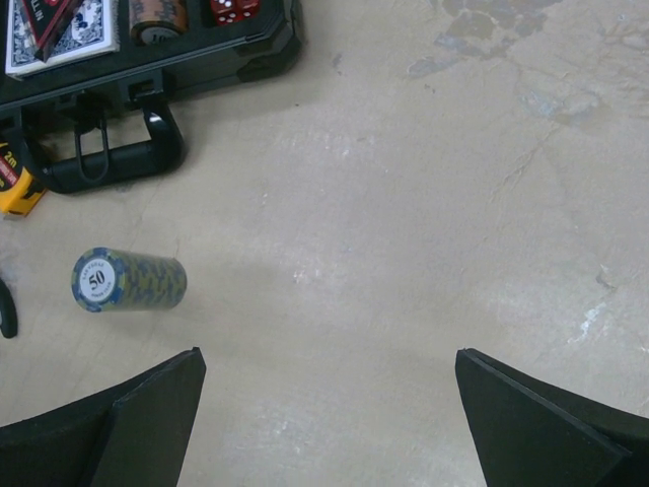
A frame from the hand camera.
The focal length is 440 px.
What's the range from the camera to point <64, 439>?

7.0 centimeters

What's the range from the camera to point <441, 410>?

26.6 centimeters

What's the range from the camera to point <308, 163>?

31.2 centimeters

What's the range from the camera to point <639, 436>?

6.2 centimeters

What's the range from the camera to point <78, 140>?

33.6 centimeters

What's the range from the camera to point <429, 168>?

28.8 centimeters

